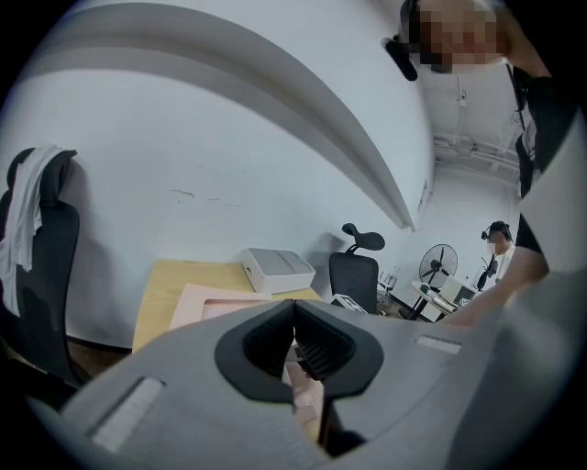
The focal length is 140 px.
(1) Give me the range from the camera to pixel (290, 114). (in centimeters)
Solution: 46.9 centimeters.
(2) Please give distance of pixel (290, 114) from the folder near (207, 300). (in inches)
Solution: 28.2 inches.
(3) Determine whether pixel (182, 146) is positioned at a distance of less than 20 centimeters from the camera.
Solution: No.
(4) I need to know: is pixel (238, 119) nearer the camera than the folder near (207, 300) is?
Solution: No.
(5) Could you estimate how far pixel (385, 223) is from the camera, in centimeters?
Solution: 143.6 centimeters.
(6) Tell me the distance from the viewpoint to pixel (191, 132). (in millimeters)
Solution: 327 millimeters.
